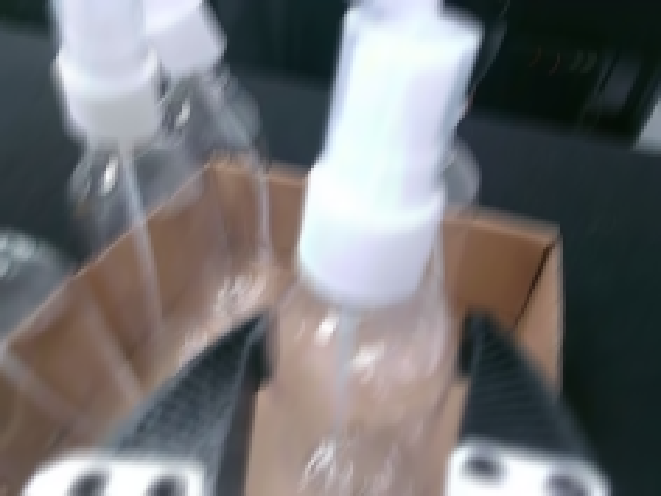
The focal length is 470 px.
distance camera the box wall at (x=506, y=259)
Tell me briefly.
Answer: 19.8 cm from the camera.
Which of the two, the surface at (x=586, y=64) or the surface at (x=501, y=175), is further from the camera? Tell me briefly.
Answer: Looks like the surface at (x=586, y=64).
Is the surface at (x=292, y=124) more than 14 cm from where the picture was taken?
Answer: yes
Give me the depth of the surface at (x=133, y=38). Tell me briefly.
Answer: 11.0 cm.
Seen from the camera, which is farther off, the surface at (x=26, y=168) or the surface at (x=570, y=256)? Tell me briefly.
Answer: Farther: the surface at (x=26, y=168)
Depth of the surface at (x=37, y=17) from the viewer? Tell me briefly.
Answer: That's 152.1 cm.
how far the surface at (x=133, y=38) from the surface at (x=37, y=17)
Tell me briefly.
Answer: Just about 180.2 cm.
